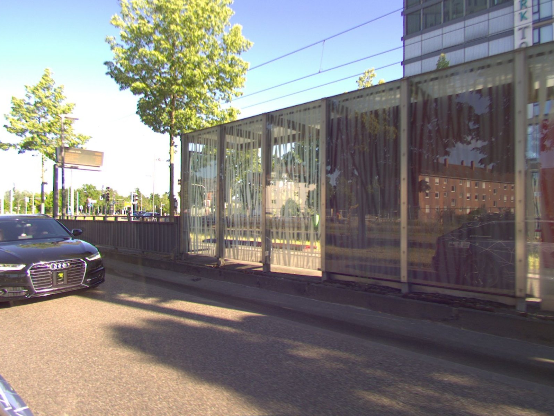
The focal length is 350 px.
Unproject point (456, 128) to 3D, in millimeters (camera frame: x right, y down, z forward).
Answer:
(2147, -929, 4209)

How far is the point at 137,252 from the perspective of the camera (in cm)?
905

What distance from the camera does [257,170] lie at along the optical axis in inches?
240

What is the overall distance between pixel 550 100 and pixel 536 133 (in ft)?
1.07

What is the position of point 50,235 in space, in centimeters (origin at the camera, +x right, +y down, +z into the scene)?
(-494, 58, 737)

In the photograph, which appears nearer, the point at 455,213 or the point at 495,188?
the point at 495,188

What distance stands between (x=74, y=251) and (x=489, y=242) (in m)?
7.14

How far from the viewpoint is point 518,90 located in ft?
12.6

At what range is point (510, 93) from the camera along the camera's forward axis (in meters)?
3.86

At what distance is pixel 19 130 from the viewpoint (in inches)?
560

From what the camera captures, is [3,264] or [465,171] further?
[3,264]

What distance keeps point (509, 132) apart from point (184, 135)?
714 cm

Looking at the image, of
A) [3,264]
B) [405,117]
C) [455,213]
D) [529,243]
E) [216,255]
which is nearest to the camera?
[529,243]

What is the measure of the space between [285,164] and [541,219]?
3.37m

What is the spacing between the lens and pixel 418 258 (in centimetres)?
444

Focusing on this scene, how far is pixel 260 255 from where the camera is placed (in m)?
7.91

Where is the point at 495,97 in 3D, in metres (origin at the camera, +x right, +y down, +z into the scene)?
(2.43, -1.20, 3.92)

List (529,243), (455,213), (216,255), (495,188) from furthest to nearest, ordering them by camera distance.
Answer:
1. (216,255)
2. (455,213)
3. (495,188)
4. (529,243)

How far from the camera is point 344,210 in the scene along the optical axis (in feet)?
16.7

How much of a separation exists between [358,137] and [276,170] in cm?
148

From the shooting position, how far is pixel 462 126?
4.16 m

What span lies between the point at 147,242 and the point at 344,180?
5313mm

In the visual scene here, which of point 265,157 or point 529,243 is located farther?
point 265,157
